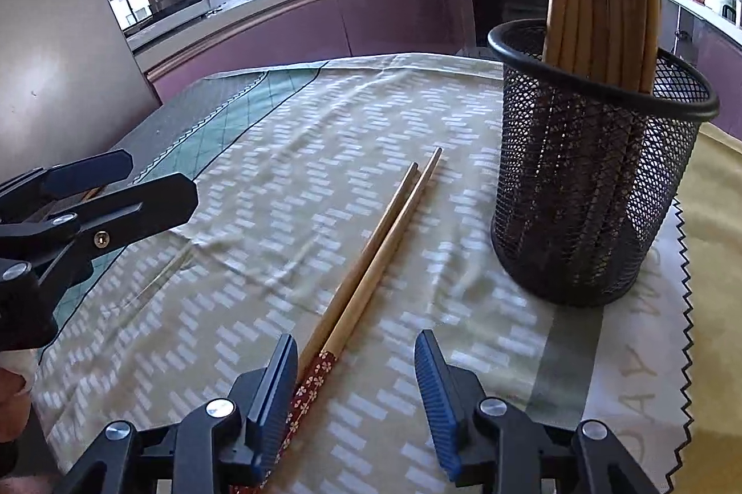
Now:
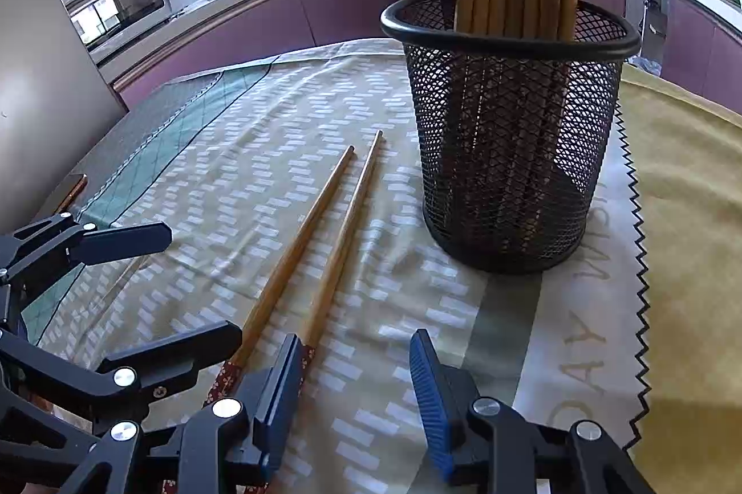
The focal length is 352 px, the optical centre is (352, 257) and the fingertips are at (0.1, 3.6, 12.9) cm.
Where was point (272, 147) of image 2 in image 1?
[327, 155]
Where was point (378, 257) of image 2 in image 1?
[449, 281]
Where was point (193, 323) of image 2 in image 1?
[245, 334]
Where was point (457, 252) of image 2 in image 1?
[527, 281]
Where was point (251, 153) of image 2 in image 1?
[304, 159]
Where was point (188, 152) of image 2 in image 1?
[233, 151]
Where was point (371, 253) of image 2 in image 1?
[442, 276]
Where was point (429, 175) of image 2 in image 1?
[507, 202]
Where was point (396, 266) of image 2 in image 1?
[467, 292]
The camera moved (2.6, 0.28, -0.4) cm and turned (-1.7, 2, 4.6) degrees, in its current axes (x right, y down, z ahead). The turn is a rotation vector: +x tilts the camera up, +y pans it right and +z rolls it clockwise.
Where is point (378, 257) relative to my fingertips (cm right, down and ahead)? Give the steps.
Same point in image 1: (449, 281)
Lens distortion: small
Without the rotation = (449, 281) rotated by (1.7, -2, -4.6) degrees = (437, 263)
Disparity in x = 437 - 378 = 59 px
Pixels from centre = 437 - 352 = 85 px
Depth = (focal length * move right - pixels from centre * move ahead) / disparity = (352 * 2.6 - 85 * (-0.4)) / 59 = (915.2 - (-34)) / 59 = 949.2 / 59 = 16.1 cm
Right of the camera = (x - centre x) * depth / focal length = (378 - 352) * 16.1 / 352 = 1.2 cm
Down from the camera = (y - centre y) * depth / focal length = (257 - 257) * 16.1 / 352 = 0.0 cm
Offset = (right, down, depth) - fingertips = (1.2, 0.0, 16.1) - (0.1, 3.6, 12.9) = (1.1, -3.6, 3.2) cm
Between the fingers? no
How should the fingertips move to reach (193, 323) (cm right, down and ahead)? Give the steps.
Same point in image 1: (245, 334)
Lens distortion: too large to triangulate
Depth ≈ 15.9 cm
Right of the camera ≈ -7.9 cm
Down from the camera ≈ 3.3 cm
Offset = (right, down, depth) - fingertips = (-7.9, 3.3, 15.9) - (0.1, 3.6, 12.9) = (-8.0, -0.3, 3.0) cm
Between the fingers? no
